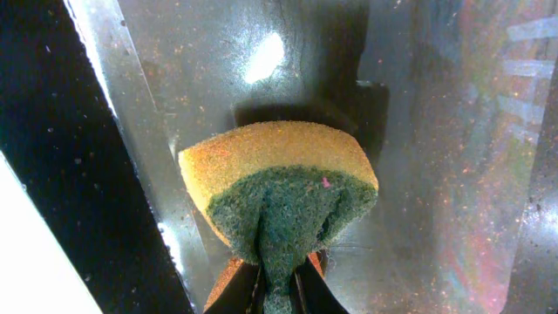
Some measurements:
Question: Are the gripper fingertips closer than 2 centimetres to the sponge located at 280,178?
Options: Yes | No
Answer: No

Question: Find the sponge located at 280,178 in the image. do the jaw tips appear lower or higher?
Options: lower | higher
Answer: lower

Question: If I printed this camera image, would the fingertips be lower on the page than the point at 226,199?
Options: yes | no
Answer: yes

